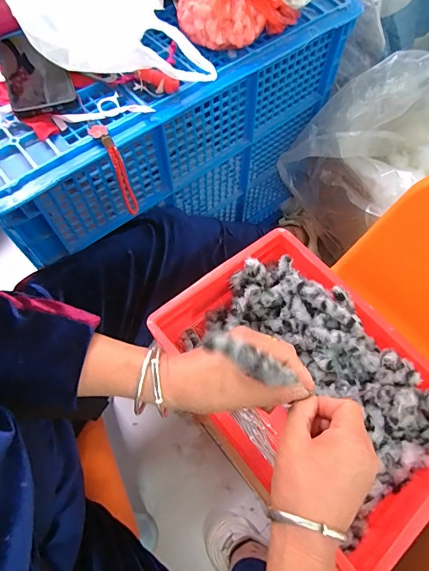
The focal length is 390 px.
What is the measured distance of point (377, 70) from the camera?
648 millimetres

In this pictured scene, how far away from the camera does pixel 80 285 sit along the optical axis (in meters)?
0.577

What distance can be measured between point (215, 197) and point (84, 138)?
12.55 inches

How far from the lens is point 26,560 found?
0.918ft

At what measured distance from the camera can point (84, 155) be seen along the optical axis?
47.2 cm

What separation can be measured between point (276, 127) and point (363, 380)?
477mm

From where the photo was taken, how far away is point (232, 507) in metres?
0.764

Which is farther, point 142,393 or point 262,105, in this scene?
point 262,105

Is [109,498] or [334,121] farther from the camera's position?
[334,121]

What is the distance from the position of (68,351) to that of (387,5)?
728mm

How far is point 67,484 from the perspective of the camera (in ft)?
1.348

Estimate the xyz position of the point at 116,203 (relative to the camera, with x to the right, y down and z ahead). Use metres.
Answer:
(-0.146, -0.123, 0.578)

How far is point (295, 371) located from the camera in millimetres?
341

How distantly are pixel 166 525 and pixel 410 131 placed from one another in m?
0.916

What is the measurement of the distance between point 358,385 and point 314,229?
50.3cm

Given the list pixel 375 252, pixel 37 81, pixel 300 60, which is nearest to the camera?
pixel 375 252

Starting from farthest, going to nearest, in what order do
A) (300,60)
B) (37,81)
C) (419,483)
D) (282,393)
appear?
(37,81)
(300,60)
(419,483)
(282,393)

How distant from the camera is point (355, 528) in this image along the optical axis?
43.2 centimetres

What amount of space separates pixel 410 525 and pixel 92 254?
1.686 feet

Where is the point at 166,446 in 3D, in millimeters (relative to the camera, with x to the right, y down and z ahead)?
(-97, 329, 804)

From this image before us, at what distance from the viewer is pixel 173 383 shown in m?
0.344

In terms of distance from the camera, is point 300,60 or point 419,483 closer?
point 419,483

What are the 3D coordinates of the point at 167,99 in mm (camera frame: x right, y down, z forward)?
(-62, -248, 510)
